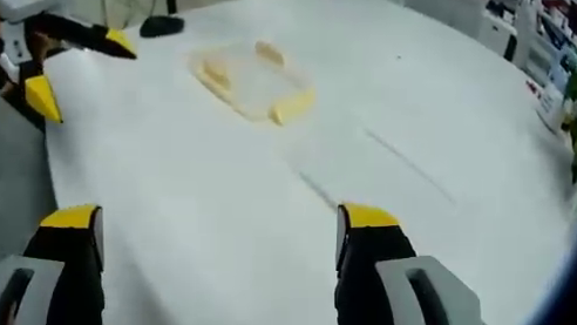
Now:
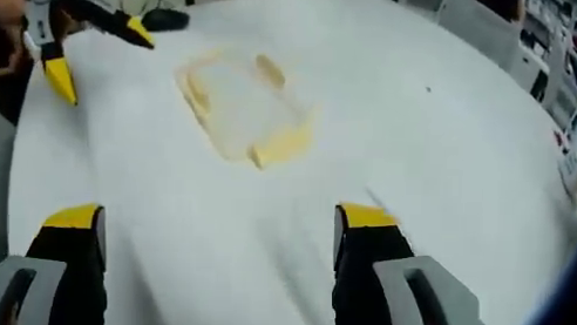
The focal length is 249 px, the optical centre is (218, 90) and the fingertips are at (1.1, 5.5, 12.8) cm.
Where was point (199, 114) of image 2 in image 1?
[219, 91]
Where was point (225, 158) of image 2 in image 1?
[248, 120]
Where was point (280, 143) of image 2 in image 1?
[292, 105]
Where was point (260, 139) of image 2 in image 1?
[276, 103]
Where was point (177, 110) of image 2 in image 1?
[195, 94]
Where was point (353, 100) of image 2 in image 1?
[341, 71]
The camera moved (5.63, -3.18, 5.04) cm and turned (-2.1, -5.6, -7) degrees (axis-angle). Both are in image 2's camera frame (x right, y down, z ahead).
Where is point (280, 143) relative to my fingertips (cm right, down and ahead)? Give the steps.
In image 1: (292, 105)
Lens distortion: small
With the camera's turn undone = (292, 105) rotated by (2.1, 5.6, 7) degrees = (317, 107)
Disparity in x = 317 − 280 = 37 px
Pixels from centre = 317 − 218 = 99 px
Depth = (focal length × move right − pixels from centre × move ahead) / disparity = (249 × 5.63 − 99 × 5.04) / 37 = (1401.87 − 498.96) / 37 = 902.91 / 37 = 24.4 cm
Right of the camera ≈ 6.3 cm
Down from the camera ≈ 5.5 cm
From the fingertips = (right, down, depth) − fingertips = (6.3, 5.5, 24.4) − (1.1, 5.5, 12.8) = (5.2, 0.0, 11.6) cm
Would the fingertips close on that exact spot? no
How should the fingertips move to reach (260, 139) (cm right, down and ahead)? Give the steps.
In image 1: (276, 103)
Lens distortion: small
With the camera's turn undone = (276, 103) rotated by (2.1, 5.6, 7) degrees = (301, 103)
Disparity in x = 301 − 260 = 41 px
Pixels from centre = 301 − 218 = 83 px
Depth = (focal length × move right − pixels from centre × move ahead) / disparity = (249 × 5.63 − 83 × 5.04) / 41 = (1401.87 − 418.32) / 41 = 983.55 / 41 = 24.0 cm
Right of the camera ≈ 4.2 cm
Down from the camera ≈ 4.8 cm
From the fingertips = (right, down, depth) − fingertips = (4.2, 4.8, 24.0) − (1.1, 5.5, 12.8) = (3.1, -0.7, 11.2) cm
Would the fingertips close on that exact spot? no
